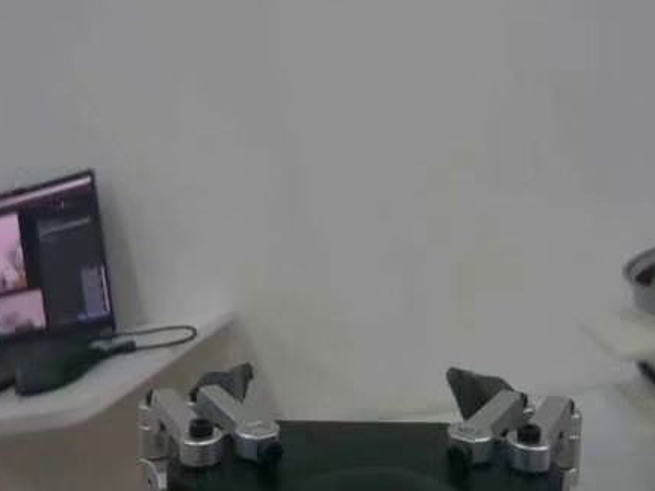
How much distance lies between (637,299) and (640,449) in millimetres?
245

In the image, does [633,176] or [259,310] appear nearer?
[633,176]

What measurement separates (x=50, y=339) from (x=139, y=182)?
28.5cm

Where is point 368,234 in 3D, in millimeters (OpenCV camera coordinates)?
(59, -15, 725)

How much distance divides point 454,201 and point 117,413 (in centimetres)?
66.4

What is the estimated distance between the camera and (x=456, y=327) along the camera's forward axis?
70.4 centimetres

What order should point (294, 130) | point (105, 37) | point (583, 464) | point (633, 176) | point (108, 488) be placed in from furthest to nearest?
point (108, 488) → point (105, 37) → point (294, 130) → point (633, 176) → point (583, 464)

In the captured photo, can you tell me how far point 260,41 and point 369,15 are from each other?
164 millimetres

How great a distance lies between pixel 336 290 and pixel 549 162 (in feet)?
1.13

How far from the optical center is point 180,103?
778 mm

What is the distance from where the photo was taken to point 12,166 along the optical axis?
86.2cm

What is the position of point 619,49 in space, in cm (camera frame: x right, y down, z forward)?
(37.1, -25.0, 62.8)

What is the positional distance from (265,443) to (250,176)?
2.089 ft

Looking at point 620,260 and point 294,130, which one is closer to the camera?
point 620,260

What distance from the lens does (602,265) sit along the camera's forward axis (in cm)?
65.1

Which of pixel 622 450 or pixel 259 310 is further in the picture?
pixel 259 310

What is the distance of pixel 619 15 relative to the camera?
0.62 m

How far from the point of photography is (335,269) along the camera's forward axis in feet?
2.43

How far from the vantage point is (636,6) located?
619 millimetres

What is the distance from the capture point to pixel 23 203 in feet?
2.71

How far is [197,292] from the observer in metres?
0.80

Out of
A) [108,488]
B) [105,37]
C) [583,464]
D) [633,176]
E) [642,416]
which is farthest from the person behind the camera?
[108,488]

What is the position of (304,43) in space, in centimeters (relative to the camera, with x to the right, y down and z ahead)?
(-3.3, -29.3, 72.4)
